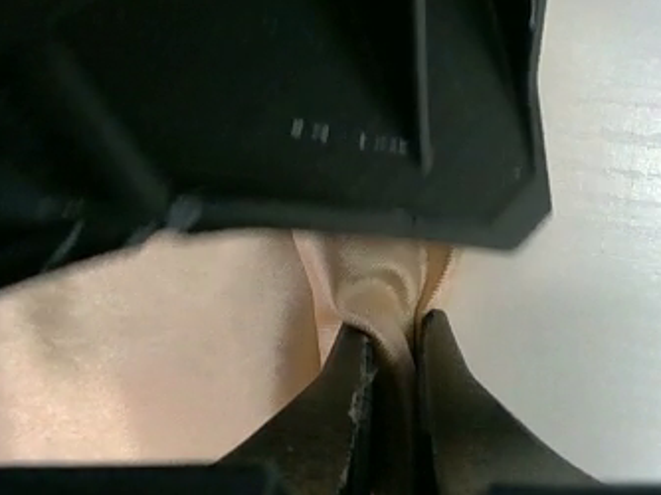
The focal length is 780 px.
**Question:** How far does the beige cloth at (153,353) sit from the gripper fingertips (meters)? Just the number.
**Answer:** 0.06

